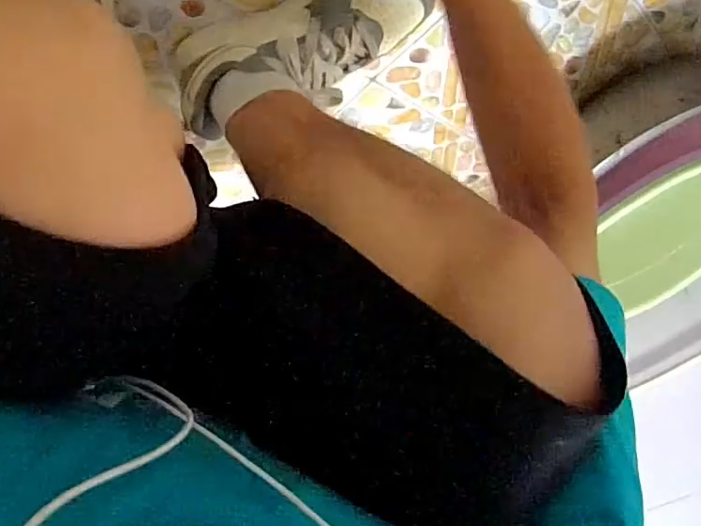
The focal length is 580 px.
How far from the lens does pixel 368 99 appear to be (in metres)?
0.665

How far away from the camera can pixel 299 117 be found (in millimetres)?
395

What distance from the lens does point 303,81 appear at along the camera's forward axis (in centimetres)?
48.1

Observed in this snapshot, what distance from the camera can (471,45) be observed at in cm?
35.4
